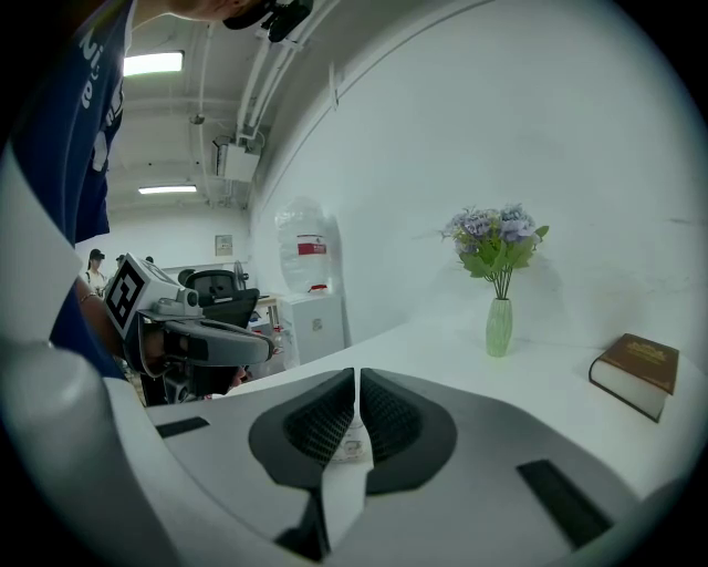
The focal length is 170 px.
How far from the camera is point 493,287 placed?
385 millimetres

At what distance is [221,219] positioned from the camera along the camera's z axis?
375.9 centimetres

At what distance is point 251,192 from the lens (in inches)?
138.52

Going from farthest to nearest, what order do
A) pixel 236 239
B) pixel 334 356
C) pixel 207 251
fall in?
pixel 236 239, pixel 207 251, pixel 334 356

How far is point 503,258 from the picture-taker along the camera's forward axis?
244 millimetres

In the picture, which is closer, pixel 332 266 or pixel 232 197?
pixel 332 266

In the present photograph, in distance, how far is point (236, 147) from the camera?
1.750 meters

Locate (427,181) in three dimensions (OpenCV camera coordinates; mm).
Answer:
(244, -363, 495)

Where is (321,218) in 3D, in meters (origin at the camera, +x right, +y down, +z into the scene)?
(-0.205, -0.391, 0.915)

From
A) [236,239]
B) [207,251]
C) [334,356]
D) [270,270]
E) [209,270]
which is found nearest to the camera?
[334,356]

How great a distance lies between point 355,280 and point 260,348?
72.2cm

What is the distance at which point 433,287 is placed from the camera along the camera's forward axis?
53.2cm

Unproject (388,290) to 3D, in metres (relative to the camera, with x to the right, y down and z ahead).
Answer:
(0.133, 0.018, 0.686)

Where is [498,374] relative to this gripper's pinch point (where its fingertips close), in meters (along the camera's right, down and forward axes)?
(0.280, 0.118, 0.135)

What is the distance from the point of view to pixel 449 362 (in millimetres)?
320

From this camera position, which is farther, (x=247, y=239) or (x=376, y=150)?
(x=247, y=239)

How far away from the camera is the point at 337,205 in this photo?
2.968 ft

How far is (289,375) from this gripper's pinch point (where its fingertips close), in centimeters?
28.4

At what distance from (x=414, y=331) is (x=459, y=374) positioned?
24.1 centimetres

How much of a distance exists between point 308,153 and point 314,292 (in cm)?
121.6

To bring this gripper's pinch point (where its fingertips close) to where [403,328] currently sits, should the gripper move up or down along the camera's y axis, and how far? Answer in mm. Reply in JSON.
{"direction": "down", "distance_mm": 91}

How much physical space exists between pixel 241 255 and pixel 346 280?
4.767 metres

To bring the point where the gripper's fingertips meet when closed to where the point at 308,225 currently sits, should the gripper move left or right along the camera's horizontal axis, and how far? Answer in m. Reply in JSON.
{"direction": "left", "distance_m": 0.257}

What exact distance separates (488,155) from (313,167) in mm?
1180

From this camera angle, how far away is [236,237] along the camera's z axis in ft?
13.450

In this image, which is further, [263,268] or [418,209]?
[263,268]

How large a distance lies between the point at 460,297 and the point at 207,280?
116.2cm
